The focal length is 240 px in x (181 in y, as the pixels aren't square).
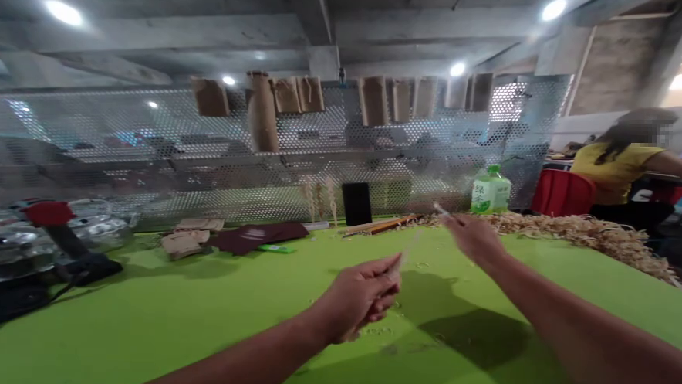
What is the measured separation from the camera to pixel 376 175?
1566 millimetres

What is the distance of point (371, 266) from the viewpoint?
0.291 meters

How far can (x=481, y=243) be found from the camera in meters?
0.345

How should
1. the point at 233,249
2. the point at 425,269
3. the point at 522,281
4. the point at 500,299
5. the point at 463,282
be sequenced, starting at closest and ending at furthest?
the point at 522,281 → the point at 500,299 → the point at 463,282 → the point at 425,269 → the point at 233,249

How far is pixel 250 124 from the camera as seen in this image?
2.125 feet

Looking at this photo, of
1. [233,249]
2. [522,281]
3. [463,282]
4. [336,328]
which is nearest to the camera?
[336,328]

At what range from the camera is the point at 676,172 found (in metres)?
1.145

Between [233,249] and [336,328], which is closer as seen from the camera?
[336,328]

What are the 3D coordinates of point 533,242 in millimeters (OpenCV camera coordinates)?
(466, 160, 530)

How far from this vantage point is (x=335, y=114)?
19.081 ft

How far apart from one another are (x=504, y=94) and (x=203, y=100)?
2.541 ft

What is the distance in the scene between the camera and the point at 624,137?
124.7 centimetres

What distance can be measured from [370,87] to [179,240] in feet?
2.349

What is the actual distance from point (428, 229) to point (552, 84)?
62.0 cm

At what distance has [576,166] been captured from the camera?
1437 mm

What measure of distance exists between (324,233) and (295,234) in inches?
3.18

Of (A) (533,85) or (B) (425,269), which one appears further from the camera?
(A) (533,85)

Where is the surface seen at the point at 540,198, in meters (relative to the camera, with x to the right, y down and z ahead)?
(1.439, 0.060, 1.626)

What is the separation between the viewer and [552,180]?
145.8cm

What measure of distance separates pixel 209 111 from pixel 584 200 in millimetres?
1845

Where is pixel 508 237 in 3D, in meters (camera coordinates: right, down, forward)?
(0.433, 0.153, 0.576)

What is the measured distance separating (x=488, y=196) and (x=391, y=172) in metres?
0.901
